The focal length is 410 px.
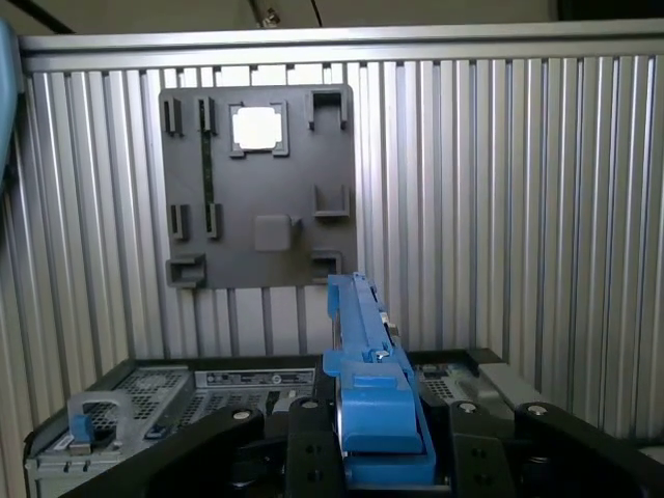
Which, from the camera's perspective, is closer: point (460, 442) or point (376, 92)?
point (460, 442)

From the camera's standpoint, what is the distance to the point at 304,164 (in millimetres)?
446

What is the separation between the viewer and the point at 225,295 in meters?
0.463

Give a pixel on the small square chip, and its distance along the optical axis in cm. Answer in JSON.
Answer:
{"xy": [257, 129], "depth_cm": 43.0}

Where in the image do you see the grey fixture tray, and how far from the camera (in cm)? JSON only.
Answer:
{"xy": [259, 196], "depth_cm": 44.8}

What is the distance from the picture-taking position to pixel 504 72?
45.2 centimetres

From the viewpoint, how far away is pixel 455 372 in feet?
1.423

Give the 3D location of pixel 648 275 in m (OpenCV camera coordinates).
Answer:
(0.370, 0.024, 0.474)

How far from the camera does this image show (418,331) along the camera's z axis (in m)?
0.471

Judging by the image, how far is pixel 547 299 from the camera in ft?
1.549

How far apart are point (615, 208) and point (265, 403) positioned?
449 millimetres

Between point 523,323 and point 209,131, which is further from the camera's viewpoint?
point 523,323

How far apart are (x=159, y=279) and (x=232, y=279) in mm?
83

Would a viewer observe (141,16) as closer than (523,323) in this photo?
No

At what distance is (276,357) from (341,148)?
9.44 inches

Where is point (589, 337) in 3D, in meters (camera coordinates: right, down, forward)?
(0.304, 0.098, 0.479)

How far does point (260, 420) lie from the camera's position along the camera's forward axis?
11.2cm

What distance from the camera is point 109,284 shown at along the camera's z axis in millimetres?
456

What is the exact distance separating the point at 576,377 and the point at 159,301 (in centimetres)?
49.4

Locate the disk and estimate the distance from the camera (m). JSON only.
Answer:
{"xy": [363, 384], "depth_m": 0.119}
